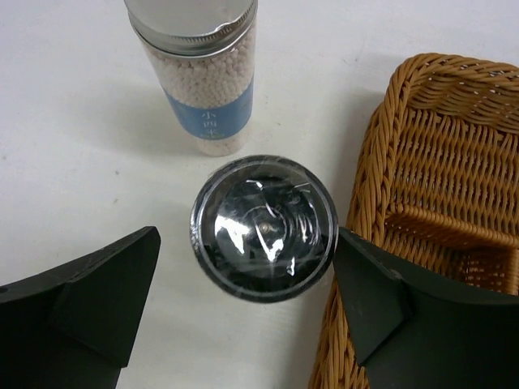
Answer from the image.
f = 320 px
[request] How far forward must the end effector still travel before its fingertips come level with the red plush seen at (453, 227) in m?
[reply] No red plush in this image.
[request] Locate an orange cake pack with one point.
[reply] No orange cake pack in view.
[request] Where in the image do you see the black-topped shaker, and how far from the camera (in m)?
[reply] (263, 227), 0.13m
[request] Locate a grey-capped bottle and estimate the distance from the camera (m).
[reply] (195, 73), 0.15m
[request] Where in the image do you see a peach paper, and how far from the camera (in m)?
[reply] No peach paper in view.
